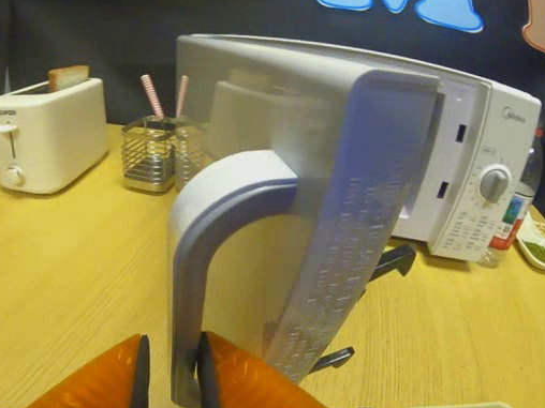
Prompt: Calculate the distance from the surface at x=415, y=342 to the surface at x=37, y=66. Give it in centimetres.
Response: 104.2 centimeters.

Prompt: Camera-wise, the surface at x=254, y=25 or the surface at x=68, y=250, which is closer?
Response: The surface at x=68, y=250.

Prompt: How far from the camera would you say the surface at x=133, y=116 is? Give it in centimetres.
Response: 79.2 centimeters.

Prompt: Need depth of the surface at x=174, y=45 from the camera. Give it in centimetres.
Response: 69.6 centimeters.

Prompt: What's the z-distance of the surface at x=415, y=342 from the camera? Give it in centimetres.
Response: 29.9 centimeters.

